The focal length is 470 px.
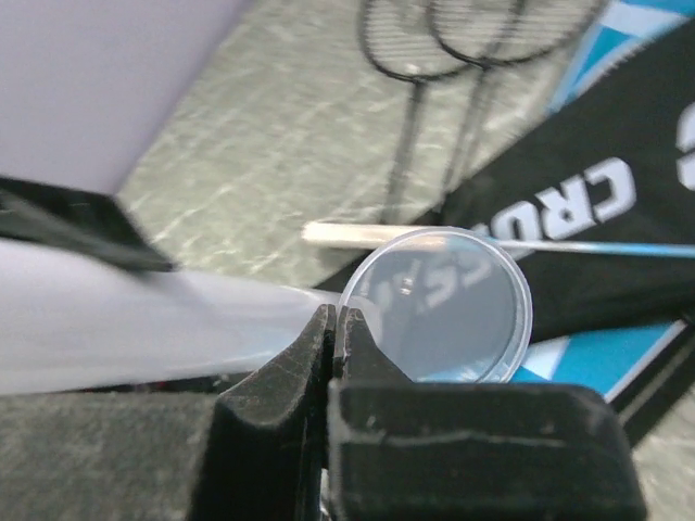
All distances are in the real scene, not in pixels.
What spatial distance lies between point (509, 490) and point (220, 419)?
2.1 cm

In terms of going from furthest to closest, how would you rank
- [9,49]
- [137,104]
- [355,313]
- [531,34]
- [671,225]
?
[137,104]
[9,49]
[531,34]
[671,225]
[355,313]

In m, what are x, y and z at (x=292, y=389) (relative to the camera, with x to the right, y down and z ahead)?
(-0.009, 0.022, 0.081)

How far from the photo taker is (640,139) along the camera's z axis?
0.406 meters

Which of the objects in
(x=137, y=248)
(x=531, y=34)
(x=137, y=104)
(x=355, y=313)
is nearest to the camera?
(x=355, y=313)

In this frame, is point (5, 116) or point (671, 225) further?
point (5, 116)

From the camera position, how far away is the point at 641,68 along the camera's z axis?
40.9 cm

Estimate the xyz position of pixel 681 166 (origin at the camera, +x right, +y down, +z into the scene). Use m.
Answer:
(0.284, -0.080, 0.388)

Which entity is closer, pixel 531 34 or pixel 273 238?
pixel 531 34

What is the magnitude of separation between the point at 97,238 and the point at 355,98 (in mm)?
431

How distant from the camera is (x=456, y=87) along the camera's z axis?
526 millimetres

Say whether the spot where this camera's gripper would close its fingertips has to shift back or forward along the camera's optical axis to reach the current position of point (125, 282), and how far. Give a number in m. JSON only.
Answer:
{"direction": "forward", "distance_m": 0.054}

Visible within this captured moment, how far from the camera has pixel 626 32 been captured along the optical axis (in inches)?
17.52

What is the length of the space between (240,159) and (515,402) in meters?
0.651

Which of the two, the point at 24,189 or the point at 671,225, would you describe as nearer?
the point at 24,189

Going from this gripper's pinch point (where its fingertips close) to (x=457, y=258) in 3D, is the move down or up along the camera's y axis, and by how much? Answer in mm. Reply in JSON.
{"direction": "up", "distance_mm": 18}

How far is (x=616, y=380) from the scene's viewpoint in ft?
1.253

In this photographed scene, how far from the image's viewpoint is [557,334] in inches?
15.80

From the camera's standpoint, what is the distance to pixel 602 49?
451 mm

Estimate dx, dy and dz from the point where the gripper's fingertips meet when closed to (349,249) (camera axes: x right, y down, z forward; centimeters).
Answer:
(0.4, -3.1, 38.6)

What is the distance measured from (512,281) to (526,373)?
11.73 inches

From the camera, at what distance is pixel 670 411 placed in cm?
36.8

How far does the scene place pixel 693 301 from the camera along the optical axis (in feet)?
1.195

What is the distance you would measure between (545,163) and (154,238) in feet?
1.737

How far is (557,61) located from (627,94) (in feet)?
0.308

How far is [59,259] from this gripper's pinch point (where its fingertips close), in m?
0.125

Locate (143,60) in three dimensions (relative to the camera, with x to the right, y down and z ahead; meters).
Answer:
(-0.294, -0.290, 0.683)
